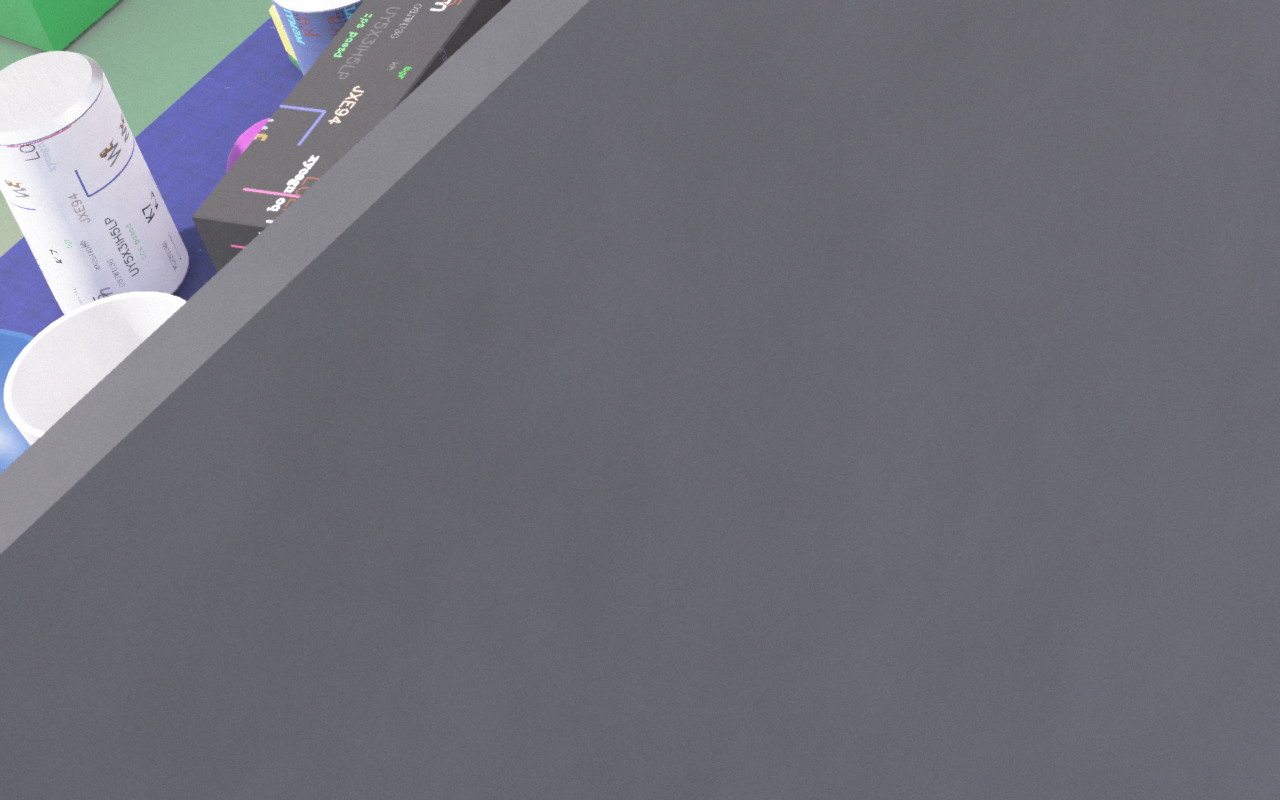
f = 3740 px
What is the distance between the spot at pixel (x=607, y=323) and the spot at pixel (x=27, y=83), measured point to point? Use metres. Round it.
It's about 0.8 m.

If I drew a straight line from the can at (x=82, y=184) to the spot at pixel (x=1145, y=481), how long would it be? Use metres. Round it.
Around 0.7 m, point to point.

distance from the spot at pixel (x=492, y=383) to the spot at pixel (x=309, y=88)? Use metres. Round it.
They're about 0.6 m apart.

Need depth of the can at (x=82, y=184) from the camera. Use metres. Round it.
Its depth is about 1.7 m.

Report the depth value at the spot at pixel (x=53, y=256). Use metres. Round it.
The depth is 1.7 m.

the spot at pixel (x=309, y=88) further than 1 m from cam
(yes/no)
yes

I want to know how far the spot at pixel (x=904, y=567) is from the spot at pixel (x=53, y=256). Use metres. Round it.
Around 0.8 m, point to point.

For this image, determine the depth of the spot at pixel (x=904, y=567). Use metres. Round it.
The depth is 1.1 m.

